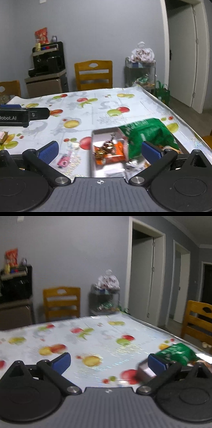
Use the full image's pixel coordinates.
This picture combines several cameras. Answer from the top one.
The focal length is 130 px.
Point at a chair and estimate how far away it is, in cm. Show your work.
Pixel: (93, 74)
Edge pixels: (75, 76), (112, 73)
Span in the image = √((112 - 75)² + (76 - 73)²) = 37 px
True span ≈ 40.7 cm
Depth = focal length × true span / span in the image = 130 × 40.7 / 37 = 143.0 cm
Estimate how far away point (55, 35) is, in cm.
130.3
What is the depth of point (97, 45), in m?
1.382
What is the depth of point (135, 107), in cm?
50.5
